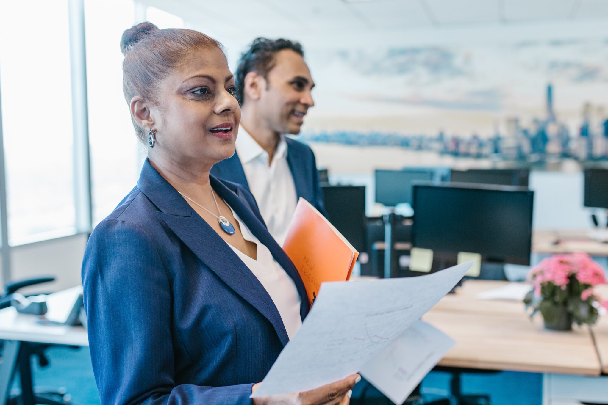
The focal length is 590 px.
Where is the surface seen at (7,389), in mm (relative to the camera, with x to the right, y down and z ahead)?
(-1287, 813, 2514)

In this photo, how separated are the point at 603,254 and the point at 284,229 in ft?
10.0

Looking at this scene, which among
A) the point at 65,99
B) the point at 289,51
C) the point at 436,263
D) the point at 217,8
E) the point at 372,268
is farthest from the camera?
the point at 217,8

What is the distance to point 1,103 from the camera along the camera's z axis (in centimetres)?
413

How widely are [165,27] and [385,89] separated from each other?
6454 millimetres

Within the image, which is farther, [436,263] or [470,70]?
[470,70]

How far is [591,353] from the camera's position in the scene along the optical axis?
1.88m

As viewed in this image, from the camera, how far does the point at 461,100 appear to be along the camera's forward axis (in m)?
6.93

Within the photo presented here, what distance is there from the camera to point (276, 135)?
202 centimetres

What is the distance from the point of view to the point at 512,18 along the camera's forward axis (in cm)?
637

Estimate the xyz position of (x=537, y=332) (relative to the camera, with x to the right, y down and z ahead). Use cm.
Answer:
(85, 47, 211)

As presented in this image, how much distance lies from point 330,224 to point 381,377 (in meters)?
0.49

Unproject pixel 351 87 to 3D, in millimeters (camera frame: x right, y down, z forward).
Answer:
(587, -1439, 7376)

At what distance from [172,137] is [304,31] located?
647 cm

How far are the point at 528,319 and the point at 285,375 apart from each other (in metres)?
1.77

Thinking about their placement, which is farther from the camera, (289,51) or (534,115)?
(534,115)

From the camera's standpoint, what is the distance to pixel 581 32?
6517mm

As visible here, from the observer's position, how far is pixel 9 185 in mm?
4310

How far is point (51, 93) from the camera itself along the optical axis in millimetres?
4755

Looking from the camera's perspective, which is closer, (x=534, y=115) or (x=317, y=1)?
(x=317, y=1)

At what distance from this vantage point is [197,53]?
38.2 inches

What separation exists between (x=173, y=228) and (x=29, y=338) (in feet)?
5.68

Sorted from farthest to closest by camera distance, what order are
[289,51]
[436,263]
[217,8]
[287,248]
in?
[217,8], [436,263], [289,51], [287,248]
